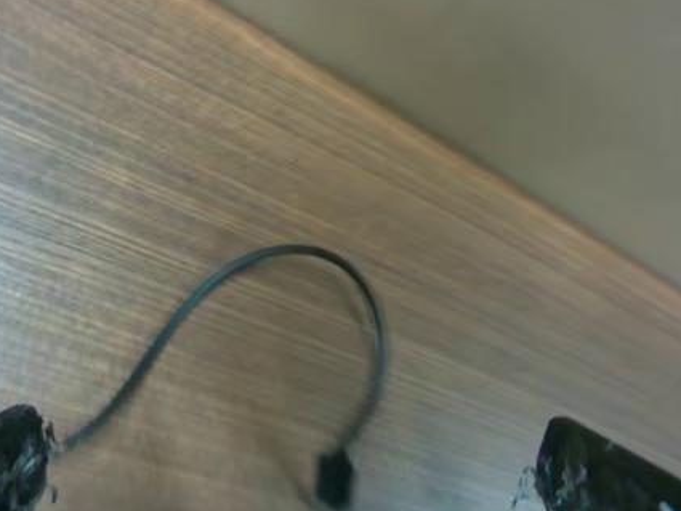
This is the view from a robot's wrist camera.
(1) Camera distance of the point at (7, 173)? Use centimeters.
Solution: From where the picture was taken, the point at (7, 173) is about 17.0 cm away.
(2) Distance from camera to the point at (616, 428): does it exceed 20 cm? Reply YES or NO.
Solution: YES
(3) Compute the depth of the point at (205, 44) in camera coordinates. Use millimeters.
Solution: The range from the camera to the point at (205, 44) is 214 mm.
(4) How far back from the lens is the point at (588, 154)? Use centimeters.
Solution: From the lens, the point at (588, 154) is about 24.1 cm away.
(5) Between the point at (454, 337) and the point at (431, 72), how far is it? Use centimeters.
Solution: The segment joining the point at (431, 72) and the point at (454, 337) has a length of 11.6 cm.
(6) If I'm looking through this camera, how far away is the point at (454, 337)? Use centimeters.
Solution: The point at (454, 337) is at a depth of 24.0 cm.
